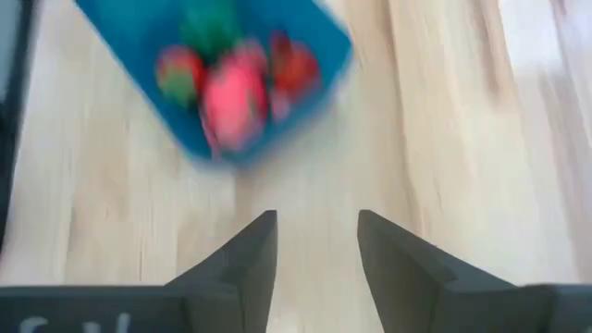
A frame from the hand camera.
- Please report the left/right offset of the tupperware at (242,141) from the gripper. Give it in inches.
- 1.8 in left
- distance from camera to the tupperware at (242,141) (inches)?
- 7.9 in
